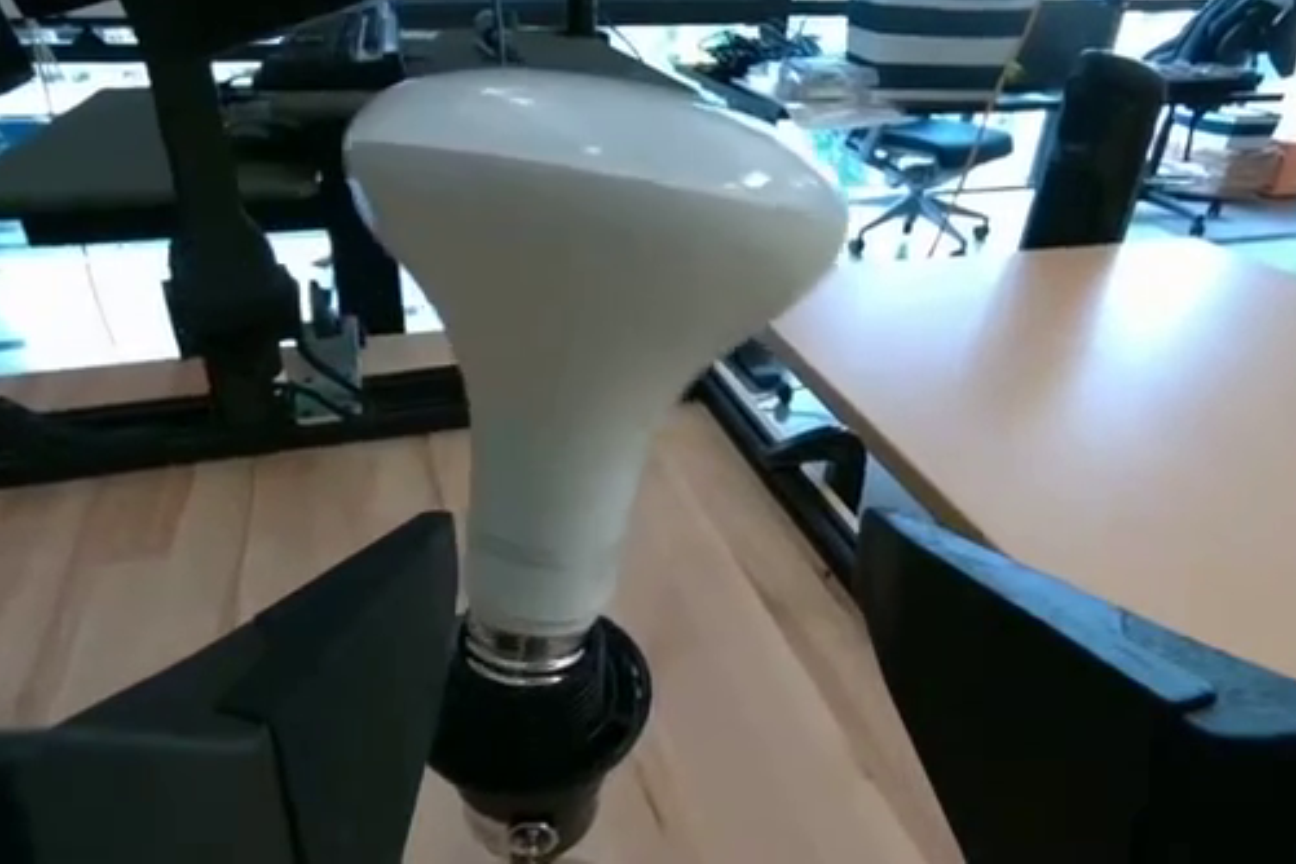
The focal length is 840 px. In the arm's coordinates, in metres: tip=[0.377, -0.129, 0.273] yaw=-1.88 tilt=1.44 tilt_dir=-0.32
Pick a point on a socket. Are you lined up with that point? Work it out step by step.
Socket: at (547, 712)
Spot straight below the gripper: below the image
Error right in the image: about -0.016 m
Error up in the image: about 0.036 m
Image right, in the arm's axes = (cos(yaw), sin(yaw)) = (cos(-1.88), sin(-1.88)) = (-0.304, -0.953)
Image up, in the arm's axes = (-sin(yaw), cos(yaw)) = (0.953, -0.304)
Move = error right * image right + error up * image up = -0.016 * (-0.304, -0.953) + 0.036 * (0.953, -0.304) = (0.039, 0.004) m
New position = tip + move = (0.377, -0.129) + (0.039, 0.004) = (0.416, -0.125) m
Length of the move = sqrt(0.039^2 + 0.004^2) = 0.039 m
Lined up (within 0.02 m)? 0.039 >= 0.02, so no
